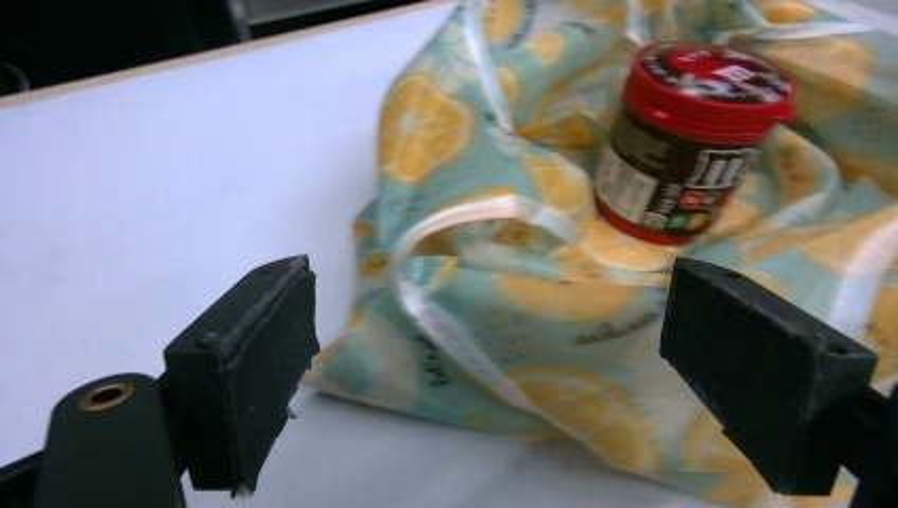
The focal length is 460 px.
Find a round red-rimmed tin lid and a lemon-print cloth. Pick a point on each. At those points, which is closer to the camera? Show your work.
Round red-rimmed tin lid: pixel (702, 89), depth: about 17.8 cm
Lemon-print cloth: pixel (500, 339), depth: about 12.8 cm
Compare the depths: 12.8 < 17.8
Answer: lemon-print cloth
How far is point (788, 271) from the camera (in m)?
0.124
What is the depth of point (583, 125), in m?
0.252
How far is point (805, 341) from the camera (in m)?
0.064
